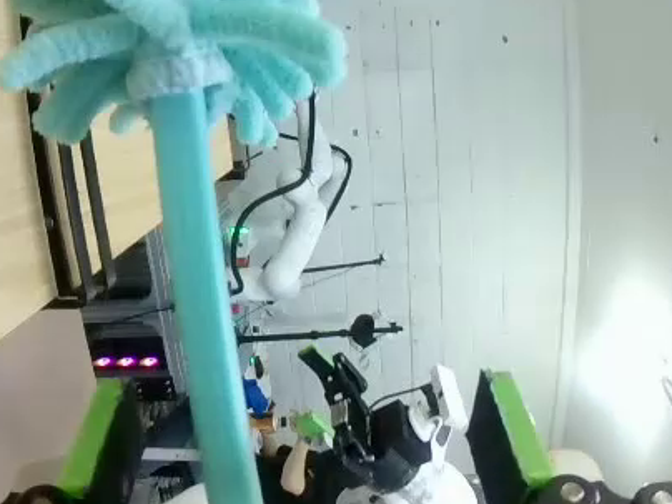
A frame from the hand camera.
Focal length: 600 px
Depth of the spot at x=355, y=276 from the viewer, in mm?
Depth: 3386 mm.
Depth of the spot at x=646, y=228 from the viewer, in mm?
Depth: 2418 mm.
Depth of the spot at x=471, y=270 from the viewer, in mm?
Depth: 3335 mm.
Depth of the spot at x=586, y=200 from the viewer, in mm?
Depth: 3059 mm.
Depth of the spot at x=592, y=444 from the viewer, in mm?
Depth: 3072 mm.
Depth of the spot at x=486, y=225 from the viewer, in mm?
Depth: 3267 mm.
